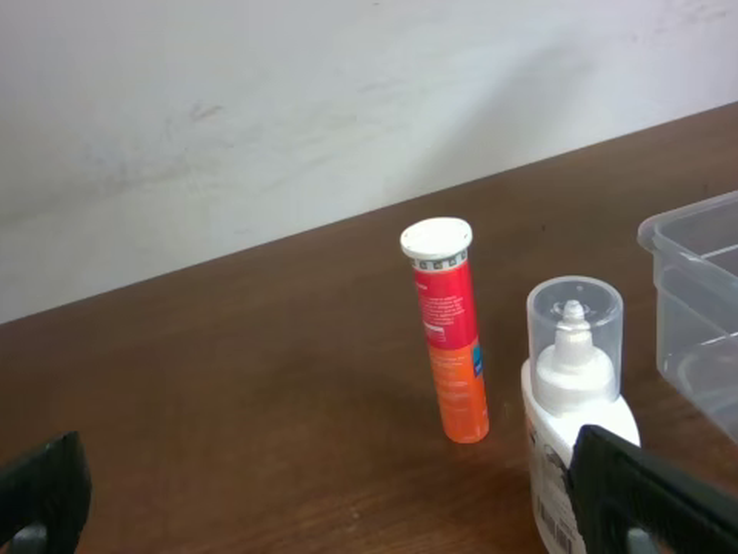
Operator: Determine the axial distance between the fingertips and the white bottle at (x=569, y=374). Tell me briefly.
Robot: 7.4 cm along the approach axis.
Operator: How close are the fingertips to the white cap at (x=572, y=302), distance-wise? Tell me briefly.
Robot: Around 11.1 cm, I'd say.
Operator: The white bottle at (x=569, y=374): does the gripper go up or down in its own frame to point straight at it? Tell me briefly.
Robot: It's down in the gripper's frame.
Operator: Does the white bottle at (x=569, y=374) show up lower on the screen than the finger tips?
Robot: No.
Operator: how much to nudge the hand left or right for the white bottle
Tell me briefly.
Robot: Just about 8.5 cm to the right.
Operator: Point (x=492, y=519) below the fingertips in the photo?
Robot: Yes.
